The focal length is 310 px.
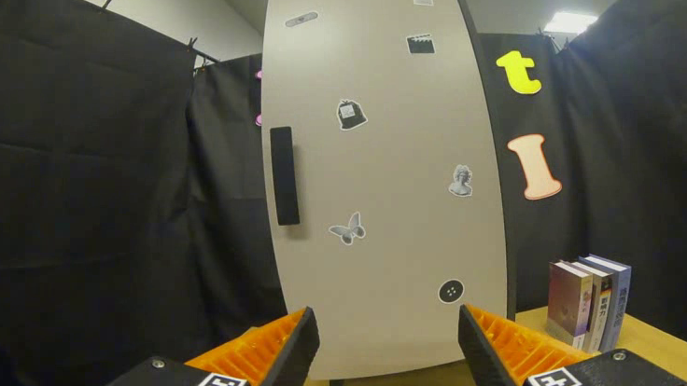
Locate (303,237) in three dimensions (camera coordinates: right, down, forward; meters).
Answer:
(-0.053, 0.066, 0.394)

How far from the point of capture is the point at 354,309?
15.14 inches

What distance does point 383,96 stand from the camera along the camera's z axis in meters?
0.413

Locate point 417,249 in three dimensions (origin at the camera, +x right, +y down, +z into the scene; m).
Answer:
(0.098, 0.088, 0.398)

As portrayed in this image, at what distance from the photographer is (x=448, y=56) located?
16.61 inches

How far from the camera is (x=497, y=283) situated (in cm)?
39.8

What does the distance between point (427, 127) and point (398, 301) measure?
0.930 feet

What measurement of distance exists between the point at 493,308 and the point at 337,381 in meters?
0.354

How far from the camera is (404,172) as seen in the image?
40.6cm

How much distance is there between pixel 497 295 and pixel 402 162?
271 mm

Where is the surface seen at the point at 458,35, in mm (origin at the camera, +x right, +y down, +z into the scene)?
(185, -306, 425)

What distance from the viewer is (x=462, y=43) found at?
0.425m

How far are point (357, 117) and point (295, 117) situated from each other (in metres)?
0.087

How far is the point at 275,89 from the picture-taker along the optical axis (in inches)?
16.13

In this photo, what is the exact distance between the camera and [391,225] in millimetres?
399

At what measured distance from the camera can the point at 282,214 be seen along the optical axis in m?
0.389

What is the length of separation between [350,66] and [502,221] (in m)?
0.348

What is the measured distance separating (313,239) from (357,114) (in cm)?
20.2
